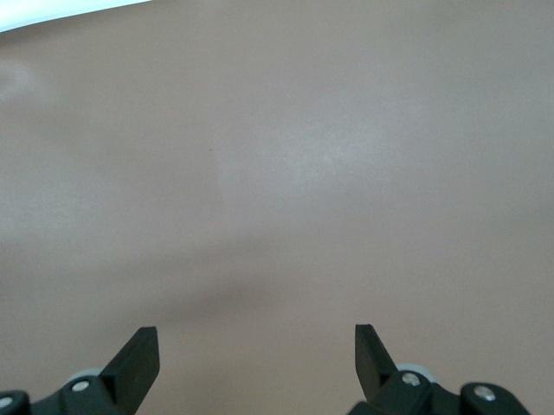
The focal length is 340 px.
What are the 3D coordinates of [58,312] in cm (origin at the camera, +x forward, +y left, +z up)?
(62.3, 41.4, -19.5)

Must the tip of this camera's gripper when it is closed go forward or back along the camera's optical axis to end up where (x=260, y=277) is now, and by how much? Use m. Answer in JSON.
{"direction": "forward", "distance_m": 0.459}

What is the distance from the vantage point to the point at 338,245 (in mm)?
621

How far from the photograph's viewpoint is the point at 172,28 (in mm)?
595

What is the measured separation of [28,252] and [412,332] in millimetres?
737

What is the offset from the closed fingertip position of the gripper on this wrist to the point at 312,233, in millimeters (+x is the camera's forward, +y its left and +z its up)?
(455, -73, 14)

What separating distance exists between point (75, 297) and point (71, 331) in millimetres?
65

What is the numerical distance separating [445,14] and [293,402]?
774 mm

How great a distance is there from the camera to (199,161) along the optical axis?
2.000ft

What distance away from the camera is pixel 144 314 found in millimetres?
625

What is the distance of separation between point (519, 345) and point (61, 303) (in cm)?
87.4

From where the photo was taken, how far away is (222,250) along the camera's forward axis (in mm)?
619

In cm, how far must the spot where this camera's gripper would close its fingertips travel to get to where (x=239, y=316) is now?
48.9

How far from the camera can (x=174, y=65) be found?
1.964 feet

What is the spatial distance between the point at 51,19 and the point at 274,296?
2.105 ft

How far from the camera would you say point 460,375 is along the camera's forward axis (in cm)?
63.8

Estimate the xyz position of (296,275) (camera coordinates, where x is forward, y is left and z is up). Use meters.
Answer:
(0.624, -0.032, -0.124)

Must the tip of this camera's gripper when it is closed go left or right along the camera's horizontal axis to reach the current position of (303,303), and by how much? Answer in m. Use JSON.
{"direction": "right", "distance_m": 0.056}

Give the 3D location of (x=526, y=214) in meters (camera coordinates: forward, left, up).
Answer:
(0.619, -0.462, -0.011)

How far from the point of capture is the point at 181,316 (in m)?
0.62

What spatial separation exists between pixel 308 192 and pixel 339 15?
32.1 centimetres

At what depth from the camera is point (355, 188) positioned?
61.5 centimetres
